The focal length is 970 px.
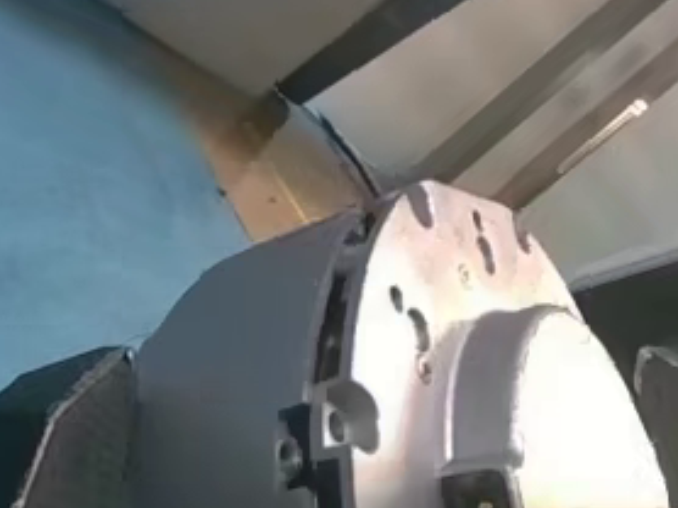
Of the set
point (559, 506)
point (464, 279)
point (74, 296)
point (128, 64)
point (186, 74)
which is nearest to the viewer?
point (559, 506)

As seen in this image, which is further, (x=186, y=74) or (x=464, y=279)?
(x=186, y=74)

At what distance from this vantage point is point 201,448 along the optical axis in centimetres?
9.1

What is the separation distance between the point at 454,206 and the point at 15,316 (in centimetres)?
21.6

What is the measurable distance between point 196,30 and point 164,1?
4.3 centimetres

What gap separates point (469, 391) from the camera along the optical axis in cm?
9.5

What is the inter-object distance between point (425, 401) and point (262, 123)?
70.1 centimetres

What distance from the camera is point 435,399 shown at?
93 mm

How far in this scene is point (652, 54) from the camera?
1.112 m

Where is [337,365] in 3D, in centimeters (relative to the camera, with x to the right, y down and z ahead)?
(0.0, 1.0, 8.7)

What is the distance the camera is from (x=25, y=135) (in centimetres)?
40.3

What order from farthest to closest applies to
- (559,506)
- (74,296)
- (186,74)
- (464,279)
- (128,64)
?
(186,74) → (128,64) → (74,296) → (464,279) → (559,506)

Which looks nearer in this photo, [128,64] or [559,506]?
[559,506]

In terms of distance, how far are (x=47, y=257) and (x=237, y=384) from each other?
0.270m

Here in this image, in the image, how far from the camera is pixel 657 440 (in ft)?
0.329

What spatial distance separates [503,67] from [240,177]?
50.3cm

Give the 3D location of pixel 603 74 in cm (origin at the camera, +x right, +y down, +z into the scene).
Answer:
(29.9, -20.2, 110.3)

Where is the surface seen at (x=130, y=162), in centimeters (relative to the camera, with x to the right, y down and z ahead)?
(-10.6, -4.6, 48.2)

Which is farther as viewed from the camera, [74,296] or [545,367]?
[74,296]

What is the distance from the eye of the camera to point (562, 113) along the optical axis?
3.696 feet

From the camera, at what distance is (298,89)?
0.858 metres

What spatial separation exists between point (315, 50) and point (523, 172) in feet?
1.499

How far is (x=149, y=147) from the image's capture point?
51.9 centimetres
